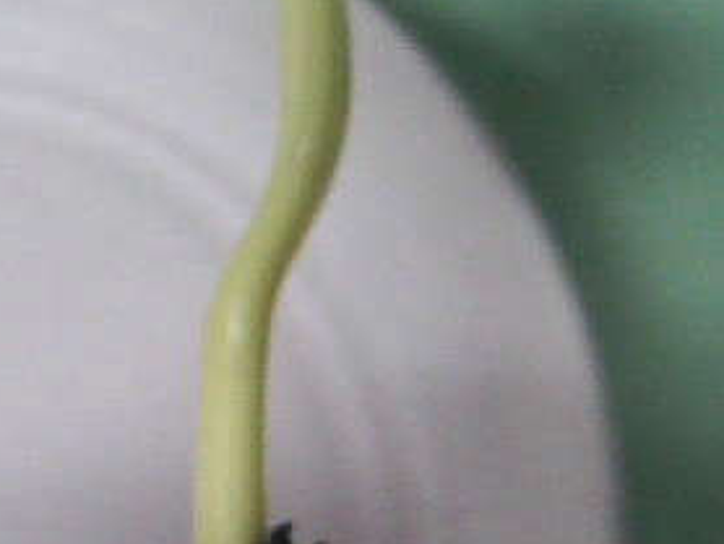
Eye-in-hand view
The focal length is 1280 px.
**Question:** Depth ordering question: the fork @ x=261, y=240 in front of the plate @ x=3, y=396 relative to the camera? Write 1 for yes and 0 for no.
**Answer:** 1

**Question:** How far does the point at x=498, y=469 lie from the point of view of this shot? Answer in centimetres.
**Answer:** about 19.8 cm

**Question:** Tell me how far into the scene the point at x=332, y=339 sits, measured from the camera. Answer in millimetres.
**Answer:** about 208 mm

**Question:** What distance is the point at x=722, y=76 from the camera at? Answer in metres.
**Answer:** about 0.216 m

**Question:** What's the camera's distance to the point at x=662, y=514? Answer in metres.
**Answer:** about 0.205 m

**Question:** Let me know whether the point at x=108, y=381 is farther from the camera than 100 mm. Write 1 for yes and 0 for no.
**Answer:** 1

